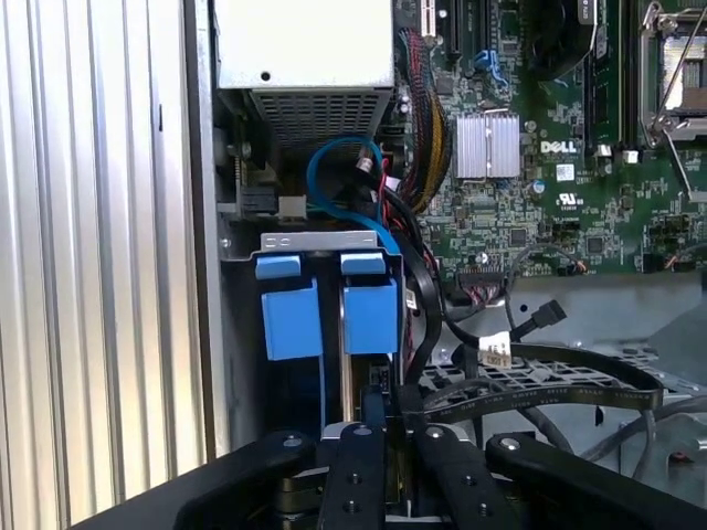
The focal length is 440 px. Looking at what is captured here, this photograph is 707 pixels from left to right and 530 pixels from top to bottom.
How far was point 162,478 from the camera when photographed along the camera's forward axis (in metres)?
0.319

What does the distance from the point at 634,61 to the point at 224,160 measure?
0.983 ft

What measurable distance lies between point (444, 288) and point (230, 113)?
192 mm

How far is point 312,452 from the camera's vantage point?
0.108 meters

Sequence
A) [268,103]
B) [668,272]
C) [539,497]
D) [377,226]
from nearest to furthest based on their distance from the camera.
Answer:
[539,497], [268,103], [377,226], [668,272]

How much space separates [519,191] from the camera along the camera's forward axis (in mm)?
306

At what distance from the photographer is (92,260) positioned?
12.10 inches

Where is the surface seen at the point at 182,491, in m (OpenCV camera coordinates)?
(-0.035, 0.045, 0.088)

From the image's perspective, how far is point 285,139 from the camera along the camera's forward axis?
21.9cm

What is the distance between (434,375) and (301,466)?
0.620ft

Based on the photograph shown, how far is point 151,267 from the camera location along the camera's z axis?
0.311 m

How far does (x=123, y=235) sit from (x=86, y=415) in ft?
0.436

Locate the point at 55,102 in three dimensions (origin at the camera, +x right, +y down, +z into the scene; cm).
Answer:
(-20.8, -11.7, 30.1)

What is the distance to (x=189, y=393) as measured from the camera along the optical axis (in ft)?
1.040

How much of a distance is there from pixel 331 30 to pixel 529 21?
20.6 centimetres

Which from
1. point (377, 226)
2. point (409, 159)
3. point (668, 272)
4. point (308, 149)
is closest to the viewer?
point (377, 226)

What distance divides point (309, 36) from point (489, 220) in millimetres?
196

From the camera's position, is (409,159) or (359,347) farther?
(409,159)

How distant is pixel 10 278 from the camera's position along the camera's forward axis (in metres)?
0.304

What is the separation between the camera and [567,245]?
1.024ft

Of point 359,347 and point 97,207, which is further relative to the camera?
point 97,207

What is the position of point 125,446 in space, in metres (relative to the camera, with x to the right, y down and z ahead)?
(-0.167, 0.129, 0.315)

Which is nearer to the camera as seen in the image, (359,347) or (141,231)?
(359,347)
